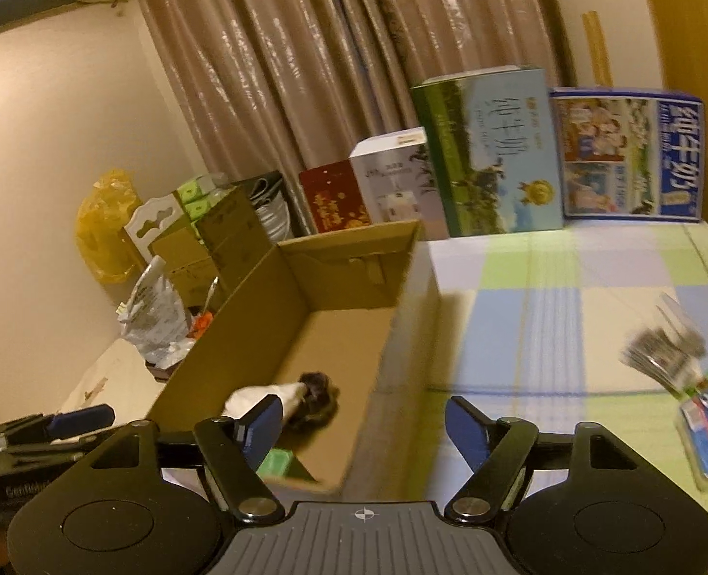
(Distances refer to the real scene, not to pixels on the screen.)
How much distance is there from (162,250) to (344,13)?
3.797 feet

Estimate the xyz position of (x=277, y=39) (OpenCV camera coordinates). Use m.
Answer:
(-0.339, -1.095, 1.298)

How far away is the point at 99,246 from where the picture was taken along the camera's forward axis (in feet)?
4.080

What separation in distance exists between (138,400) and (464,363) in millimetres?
1076

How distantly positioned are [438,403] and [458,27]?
133.2 centimetres

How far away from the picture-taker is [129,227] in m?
1.259

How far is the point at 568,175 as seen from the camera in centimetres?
51.0

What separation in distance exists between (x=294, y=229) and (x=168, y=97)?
1.086 meters

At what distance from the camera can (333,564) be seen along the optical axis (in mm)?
42

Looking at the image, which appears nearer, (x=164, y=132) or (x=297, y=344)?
(x=297, y=344)

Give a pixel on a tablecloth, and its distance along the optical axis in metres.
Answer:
(560, 290), 0.428 metres

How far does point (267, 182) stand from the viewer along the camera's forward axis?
1.545 metres

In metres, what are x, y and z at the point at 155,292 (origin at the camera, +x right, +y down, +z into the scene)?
(-0.656, 0.006, 1.076)

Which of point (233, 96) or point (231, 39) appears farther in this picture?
point (233, 96)

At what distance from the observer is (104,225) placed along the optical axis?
121.9cm

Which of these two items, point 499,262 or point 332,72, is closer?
point 499,262

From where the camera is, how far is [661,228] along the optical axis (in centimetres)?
44.3

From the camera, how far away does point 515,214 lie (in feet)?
1.810
